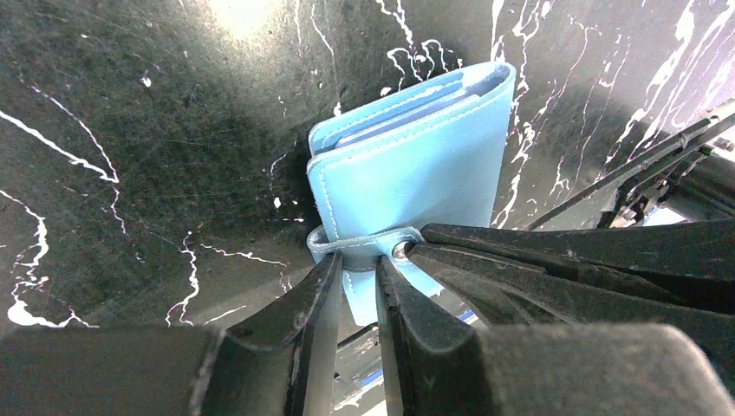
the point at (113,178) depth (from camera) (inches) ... 4
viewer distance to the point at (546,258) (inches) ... 4
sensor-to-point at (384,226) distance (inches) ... 5
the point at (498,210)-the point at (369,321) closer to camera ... point at (369,321)
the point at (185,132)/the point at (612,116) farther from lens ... point at (612,116)
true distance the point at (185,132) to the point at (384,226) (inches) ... 3
